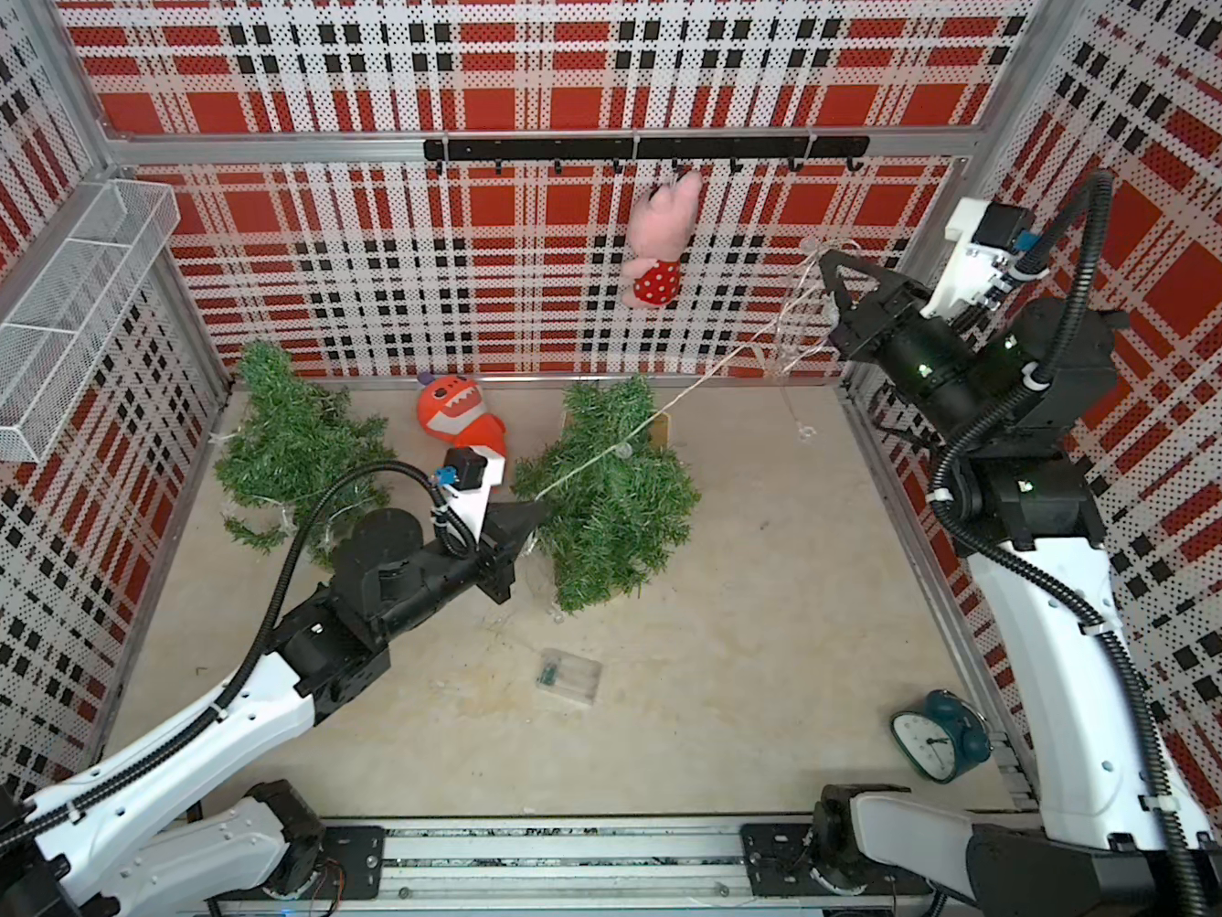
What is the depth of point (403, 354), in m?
1.26
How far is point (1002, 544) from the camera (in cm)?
44.7
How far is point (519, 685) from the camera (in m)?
0.88
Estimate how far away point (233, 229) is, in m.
1.03
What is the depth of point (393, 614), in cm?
57.1
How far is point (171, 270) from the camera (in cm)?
106.6
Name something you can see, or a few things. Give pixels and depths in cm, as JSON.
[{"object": "white wire mesh basket", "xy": [121, 243], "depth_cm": 81.6}, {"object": "black hook rail", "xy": [616, 153], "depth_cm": 90.7}]
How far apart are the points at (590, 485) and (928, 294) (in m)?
0.38
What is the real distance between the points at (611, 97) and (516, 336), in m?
0.45
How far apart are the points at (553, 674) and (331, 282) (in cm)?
71.8
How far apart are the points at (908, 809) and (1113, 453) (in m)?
0.47
